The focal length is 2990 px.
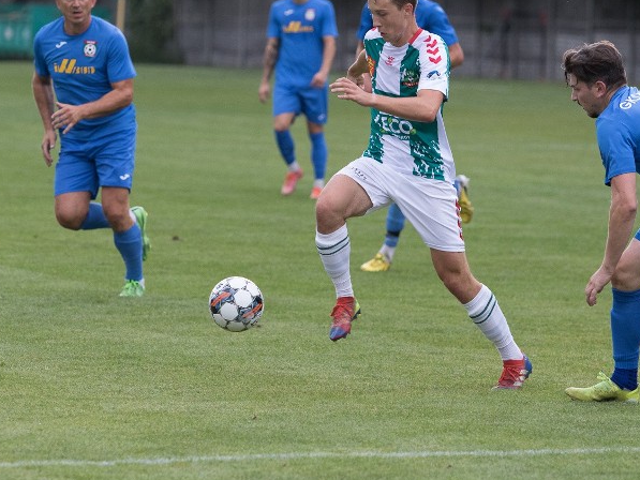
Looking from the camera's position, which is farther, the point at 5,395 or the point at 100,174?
the point at 100,174

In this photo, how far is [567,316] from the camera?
62.6ft

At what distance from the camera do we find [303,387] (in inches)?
576

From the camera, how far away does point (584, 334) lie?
1787 centimetres

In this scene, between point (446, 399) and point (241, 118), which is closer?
point (446, 399)

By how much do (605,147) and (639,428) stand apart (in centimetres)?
126

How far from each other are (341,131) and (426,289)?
2830cm

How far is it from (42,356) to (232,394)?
1937 mm

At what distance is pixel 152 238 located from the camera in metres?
25.5

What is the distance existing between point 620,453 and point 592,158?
2944 cm

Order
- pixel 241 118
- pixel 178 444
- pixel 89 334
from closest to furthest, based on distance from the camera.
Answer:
pixel 178 444 → pixel 89 334 → pixel 241 118

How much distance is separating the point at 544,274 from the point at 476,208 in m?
8.10

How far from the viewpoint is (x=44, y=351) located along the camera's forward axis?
16.1 metres

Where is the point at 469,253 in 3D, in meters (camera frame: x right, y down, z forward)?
(1.22, 0.11, 24.45)

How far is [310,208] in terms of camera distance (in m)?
30.2

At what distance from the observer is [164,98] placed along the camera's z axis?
6481 cm

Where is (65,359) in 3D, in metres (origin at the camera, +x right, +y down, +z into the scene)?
(-1.33, 0.63, 15.69)

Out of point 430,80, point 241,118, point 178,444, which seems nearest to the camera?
point 178,444

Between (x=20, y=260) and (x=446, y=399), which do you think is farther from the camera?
(x=20, y=260)

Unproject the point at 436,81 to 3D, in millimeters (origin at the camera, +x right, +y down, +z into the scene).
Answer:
(565, -765, 14444)

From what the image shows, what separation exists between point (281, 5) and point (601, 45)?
1988cm

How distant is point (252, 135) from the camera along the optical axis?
155 feet

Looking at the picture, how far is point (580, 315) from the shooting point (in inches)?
754
